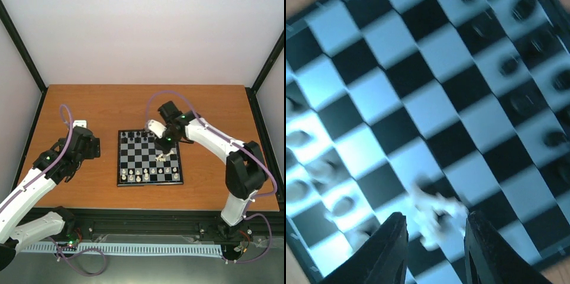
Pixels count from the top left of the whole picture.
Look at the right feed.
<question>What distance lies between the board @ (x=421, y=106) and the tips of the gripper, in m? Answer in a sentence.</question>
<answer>I'd put it at 0.104 m.</answer>
